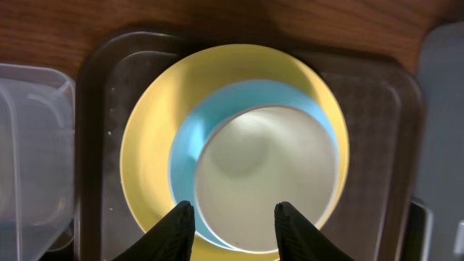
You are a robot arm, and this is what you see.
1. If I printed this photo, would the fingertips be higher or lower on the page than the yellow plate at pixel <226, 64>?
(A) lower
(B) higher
(A) lower
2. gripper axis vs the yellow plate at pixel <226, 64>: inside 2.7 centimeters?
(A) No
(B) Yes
(A) No
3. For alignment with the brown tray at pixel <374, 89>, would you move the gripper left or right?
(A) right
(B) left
(A) right
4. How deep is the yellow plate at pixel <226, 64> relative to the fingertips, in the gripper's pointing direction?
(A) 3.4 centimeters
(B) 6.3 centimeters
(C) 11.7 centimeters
(C) 11.7 centimeters
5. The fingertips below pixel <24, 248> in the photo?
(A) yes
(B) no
(B) no
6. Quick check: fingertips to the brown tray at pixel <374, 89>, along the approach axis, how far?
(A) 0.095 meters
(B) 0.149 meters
(B) 0.149 meters
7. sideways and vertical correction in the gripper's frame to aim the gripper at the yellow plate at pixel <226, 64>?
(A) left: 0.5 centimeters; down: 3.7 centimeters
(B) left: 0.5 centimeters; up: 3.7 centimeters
(B) left: 0.5 centimeters; up: 3.7 centimeters
